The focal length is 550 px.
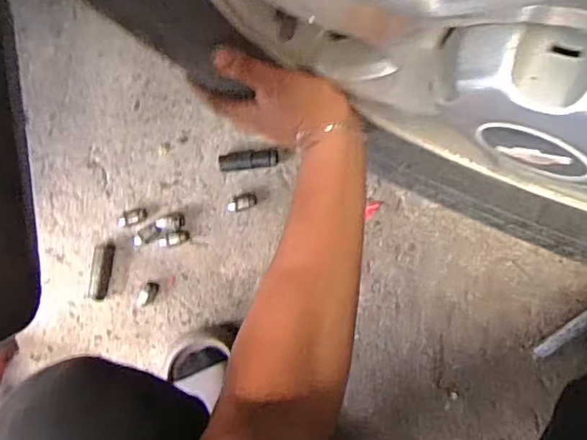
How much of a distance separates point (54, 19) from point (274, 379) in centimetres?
62.2

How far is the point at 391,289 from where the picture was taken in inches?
29.03

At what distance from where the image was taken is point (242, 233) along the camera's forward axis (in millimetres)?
754

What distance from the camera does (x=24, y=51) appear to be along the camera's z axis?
75.6cm

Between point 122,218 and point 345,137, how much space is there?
41.8 centimetres

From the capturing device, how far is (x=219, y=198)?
753mm

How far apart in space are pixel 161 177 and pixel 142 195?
38mm

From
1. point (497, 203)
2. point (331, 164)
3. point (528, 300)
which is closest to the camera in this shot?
point (331, 164)

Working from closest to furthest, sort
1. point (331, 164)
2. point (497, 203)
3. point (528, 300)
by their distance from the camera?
point (331, 164), point (497, 203), point (528, 300)

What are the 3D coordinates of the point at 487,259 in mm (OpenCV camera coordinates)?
(248, 51, 731)

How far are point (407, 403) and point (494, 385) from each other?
0.113m

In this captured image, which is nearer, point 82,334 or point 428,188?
point 428,188

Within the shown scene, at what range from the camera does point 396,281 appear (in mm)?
736

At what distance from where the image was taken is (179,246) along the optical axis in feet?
2.462

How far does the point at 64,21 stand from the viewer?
2.465ft

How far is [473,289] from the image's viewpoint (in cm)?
73.2

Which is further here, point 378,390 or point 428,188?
point 378,390

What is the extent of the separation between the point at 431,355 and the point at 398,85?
1.520ft

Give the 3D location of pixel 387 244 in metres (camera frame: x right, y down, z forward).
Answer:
(0.122, 0.031, 0.736)

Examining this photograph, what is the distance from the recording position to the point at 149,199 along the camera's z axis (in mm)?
762

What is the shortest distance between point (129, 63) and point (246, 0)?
1.442ft

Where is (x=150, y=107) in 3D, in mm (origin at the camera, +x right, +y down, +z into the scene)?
(-197, -156, 752)

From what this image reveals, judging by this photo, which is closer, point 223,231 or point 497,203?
point 497,203
